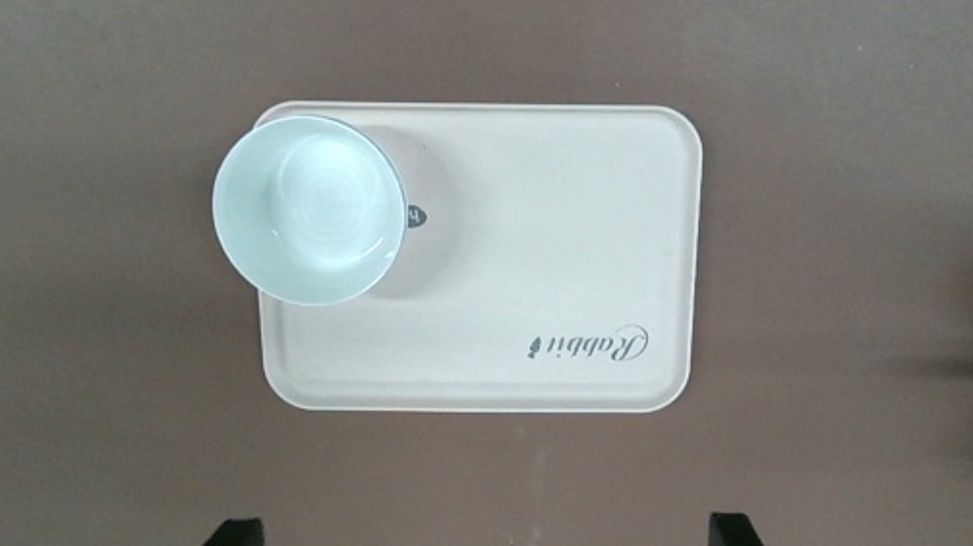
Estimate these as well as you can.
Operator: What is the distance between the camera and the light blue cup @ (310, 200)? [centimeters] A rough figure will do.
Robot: 51cm
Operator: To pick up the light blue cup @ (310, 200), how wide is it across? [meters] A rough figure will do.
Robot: 0.12m
